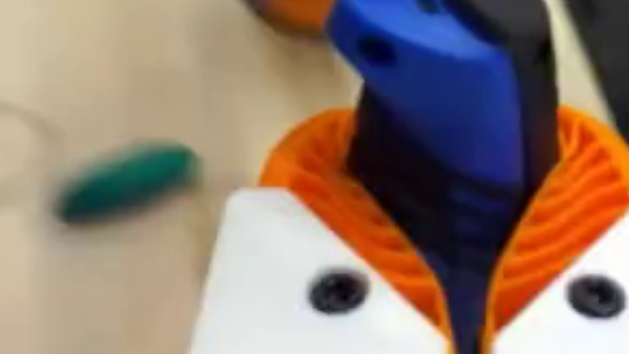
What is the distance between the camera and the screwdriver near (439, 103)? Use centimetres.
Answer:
15.5 centimetres.
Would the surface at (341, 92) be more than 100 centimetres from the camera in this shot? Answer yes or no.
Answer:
No.
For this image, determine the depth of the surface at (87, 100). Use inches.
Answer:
22.7 inches.
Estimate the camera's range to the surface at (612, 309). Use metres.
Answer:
0.135 metres.
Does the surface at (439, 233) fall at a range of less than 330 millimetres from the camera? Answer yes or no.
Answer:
Yes.
